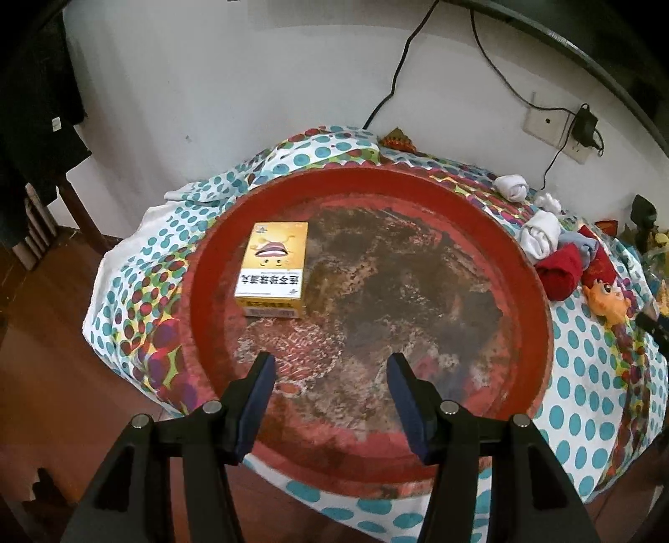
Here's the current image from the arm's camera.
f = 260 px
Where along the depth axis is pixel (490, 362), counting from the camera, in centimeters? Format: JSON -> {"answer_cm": 18.0}
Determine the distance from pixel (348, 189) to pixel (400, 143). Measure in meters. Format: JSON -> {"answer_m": 0.193}
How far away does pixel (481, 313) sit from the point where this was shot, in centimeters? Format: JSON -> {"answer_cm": 20.9}
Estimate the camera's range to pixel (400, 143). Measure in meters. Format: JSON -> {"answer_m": 0.391}
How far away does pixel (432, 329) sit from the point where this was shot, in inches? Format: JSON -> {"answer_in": 7.9}
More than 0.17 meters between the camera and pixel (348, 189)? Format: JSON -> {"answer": true}
